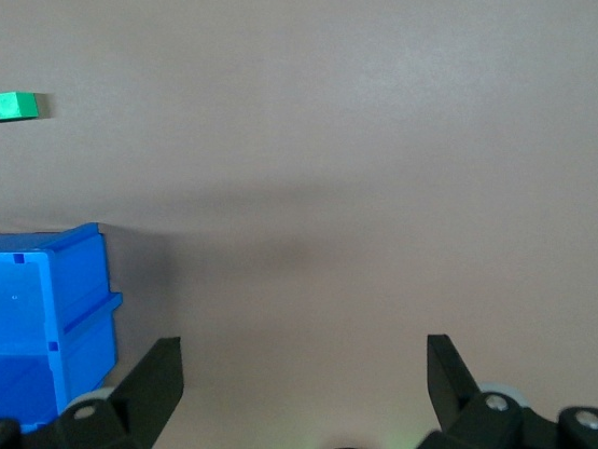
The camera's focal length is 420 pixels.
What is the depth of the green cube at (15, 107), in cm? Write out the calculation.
Actual size ≈ 3.6 cm
Edge pixels: (14, 91), (16, 117)
Size in the image = √((16 - 14)² + (117 - 91)²) = 26 px
Distance from the camera = focal length · actual size / size in the image = 420 · 3.6 / 26 = 58.2 cm
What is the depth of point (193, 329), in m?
0.673
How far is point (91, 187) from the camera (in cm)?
64.0
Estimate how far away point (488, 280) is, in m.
0.630
